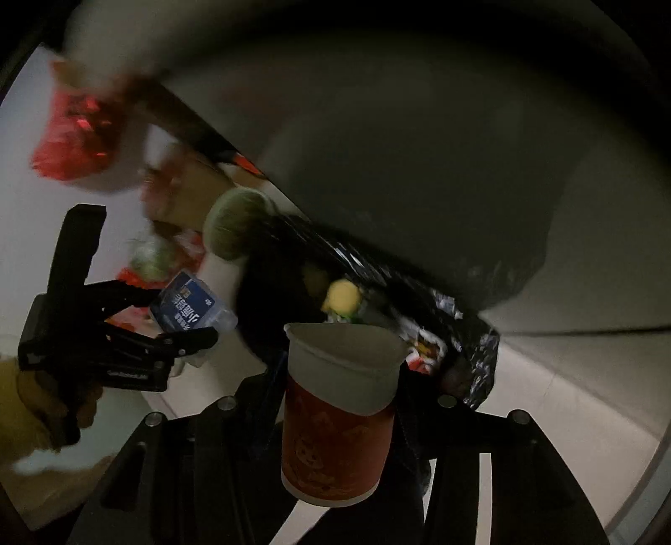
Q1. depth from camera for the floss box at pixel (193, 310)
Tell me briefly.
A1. The floss box at pixel (193, 310) sits about 0.195 metres away.

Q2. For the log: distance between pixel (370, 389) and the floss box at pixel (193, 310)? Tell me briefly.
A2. Looks like 0.176 metres.

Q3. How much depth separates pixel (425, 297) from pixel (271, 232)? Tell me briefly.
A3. Something like 0.091 metres.

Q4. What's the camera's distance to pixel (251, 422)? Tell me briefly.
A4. Pixel (251, 422) sits about 0.072 metres away.

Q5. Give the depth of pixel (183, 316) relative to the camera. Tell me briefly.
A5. 0.191 metres, roughly.

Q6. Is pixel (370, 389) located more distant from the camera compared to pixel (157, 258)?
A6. no

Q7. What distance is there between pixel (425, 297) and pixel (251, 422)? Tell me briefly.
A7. 0.276 metres

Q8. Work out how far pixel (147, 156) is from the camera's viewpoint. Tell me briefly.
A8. Estimated at 0.760 metres.

